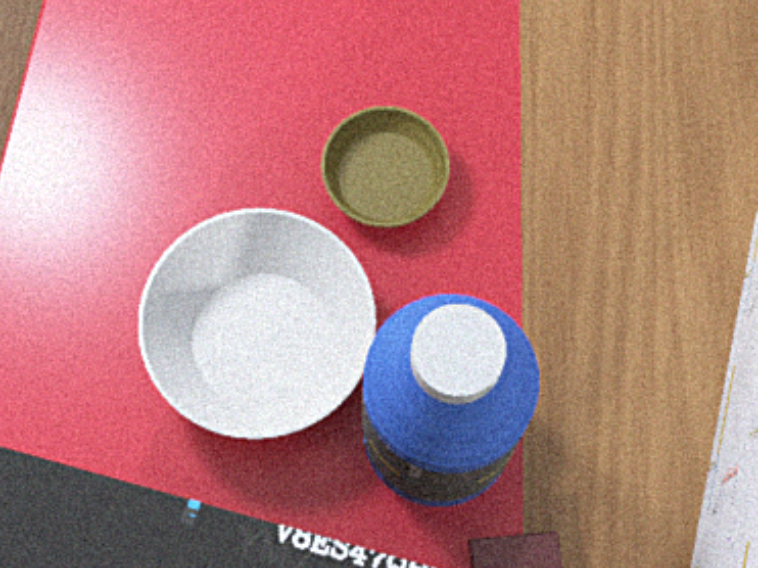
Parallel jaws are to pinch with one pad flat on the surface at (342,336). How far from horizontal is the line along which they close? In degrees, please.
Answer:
31 deg
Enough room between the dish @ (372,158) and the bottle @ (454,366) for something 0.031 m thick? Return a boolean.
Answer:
true
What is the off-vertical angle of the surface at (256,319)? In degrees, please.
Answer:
90 deg
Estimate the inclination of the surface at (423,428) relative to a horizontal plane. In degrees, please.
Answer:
58 deg
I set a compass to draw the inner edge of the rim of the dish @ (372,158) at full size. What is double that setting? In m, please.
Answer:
0.051 m
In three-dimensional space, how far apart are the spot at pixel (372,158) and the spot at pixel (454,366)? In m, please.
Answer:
0.184 m
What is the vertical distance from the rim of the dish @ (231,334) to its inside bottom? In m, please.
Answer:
0.030 m
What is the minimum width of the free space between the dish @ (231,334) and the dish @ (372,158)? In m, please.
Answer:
0.020 m
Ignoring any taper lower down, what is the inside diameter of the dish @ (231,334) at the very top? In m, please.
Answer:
0.090 m
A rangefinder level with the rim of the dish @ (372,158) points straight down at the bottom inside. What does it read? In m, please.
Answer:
0.013 m
